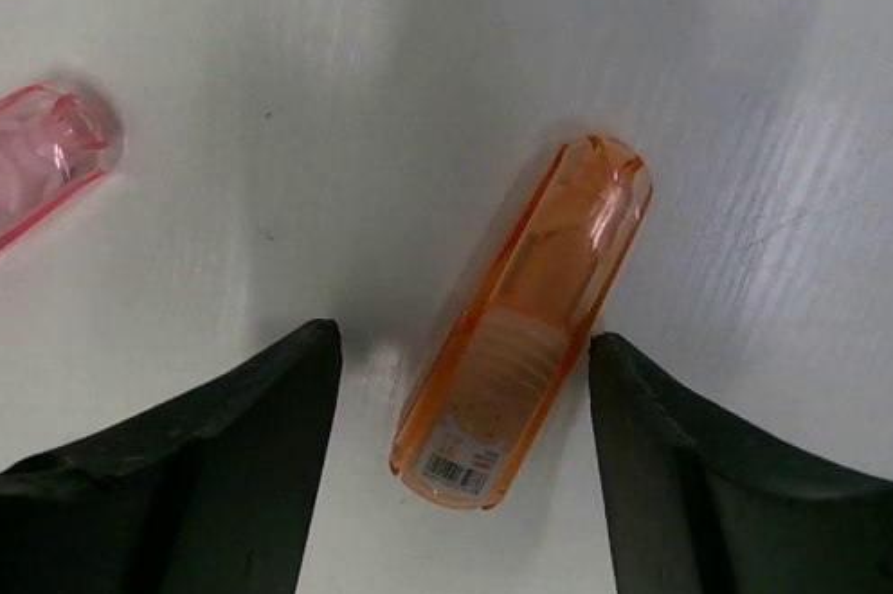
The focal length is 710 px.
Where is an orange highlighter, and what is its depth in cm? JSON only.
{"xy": [483, 402], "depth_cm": 14.4}
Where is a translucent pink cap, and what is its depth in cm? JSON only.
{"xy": [4, 168], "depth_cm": 13.3}
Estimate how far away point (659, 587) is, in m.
0.09
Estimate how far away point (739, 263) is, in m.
0.15
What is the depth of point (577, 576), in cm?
17.5
